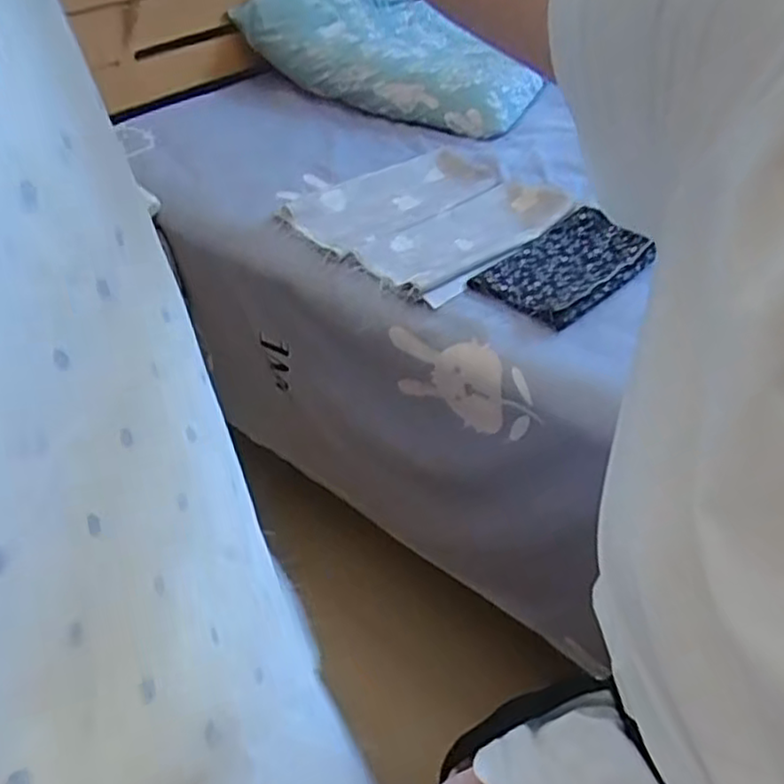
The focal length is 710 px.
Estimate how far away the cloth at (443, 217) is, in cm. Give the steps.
Endpoints: (279, 215), (573, 202)
Actual size ≈ 32.4 cm
Size in the image = sqrt((573 - 279)^2 + (215 - 202)^2) = 294 px
Distance = focal length * actual size / size in the image = 710 * 32.4 / 294 = 78.2 cm
